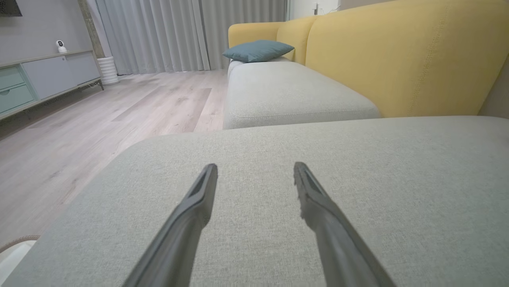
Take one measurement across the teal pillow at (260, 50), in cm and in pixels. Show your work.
True size ≈ 65.5 cm
Opposite edges: (222, 53), (294, 48)
Size in the image = √((294 - 222)² + (53 - 48)²) = 72 px
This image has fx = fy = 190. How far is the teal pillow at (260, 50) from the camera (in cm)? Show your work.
Depth = focal length · true size / size in the image = 190 · 65.5 / 72 = 172.8 cm
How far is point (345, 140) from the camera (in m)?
0.379
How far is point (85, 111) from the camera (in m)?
1.803
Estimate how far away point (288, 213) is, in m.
0.241
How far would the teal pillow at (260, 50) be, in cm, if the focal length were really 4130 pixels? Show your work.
Depth = focal length · true size / size in the image = 4130 · 65.5 / 72 = 3757.2 cm
